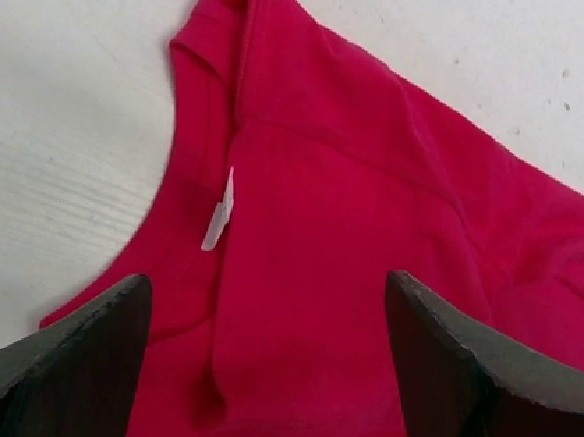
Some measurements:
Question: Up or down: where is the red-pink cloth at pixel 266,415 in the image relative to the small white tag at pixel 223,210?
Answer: down

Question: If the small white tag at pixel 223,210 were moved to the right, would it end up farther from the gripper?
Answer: no

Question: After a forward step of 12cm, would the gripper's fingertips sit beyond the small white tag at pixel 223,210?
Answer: yes

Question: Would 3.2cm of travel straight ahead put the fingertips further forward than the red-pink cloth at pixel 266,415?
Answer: yes

